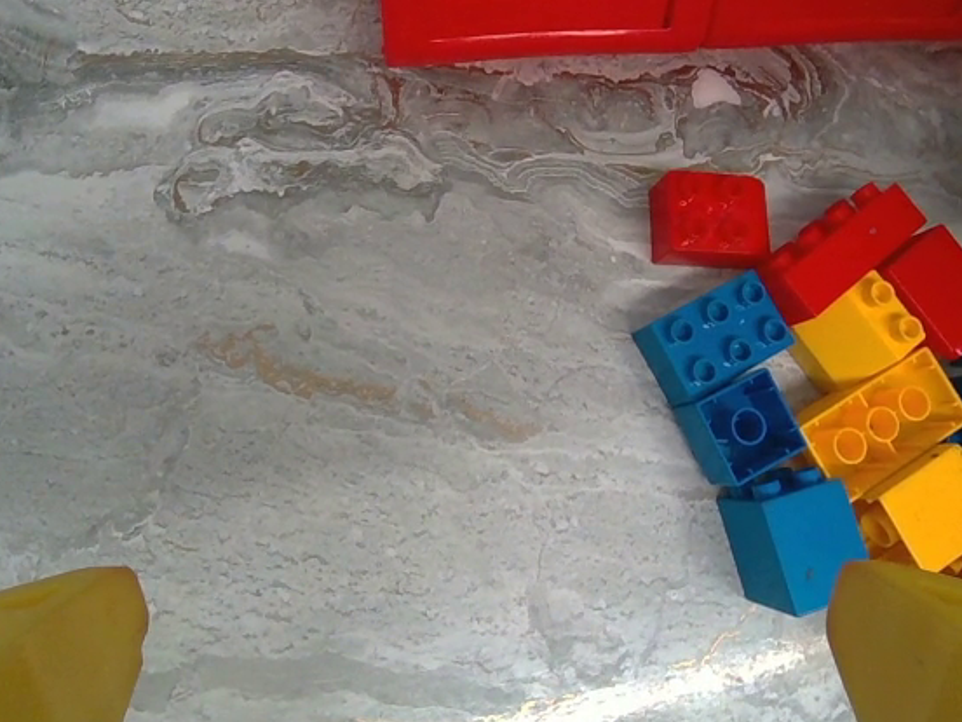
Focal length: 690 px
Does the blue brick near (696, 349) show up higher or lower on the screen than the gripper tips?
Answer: Higher.
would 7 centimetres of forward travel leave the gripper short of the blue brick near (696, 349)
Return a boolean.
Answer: True
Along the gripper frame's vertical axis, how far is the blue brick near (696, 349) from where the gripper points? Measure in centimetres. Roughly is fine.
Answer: 4 centimetres down.
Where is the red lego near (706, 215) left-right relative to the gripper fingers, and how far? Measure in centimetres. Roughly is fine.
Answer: 8 centimetres to the right.
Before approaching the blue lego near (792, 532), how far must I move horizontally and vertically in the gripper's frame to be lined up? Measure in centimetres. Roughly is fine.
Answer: 10 centimetres to the right, then 8 centimetres down.
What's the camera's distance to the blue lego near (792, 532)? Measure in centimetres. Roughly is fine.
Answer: About 23 centimetres.
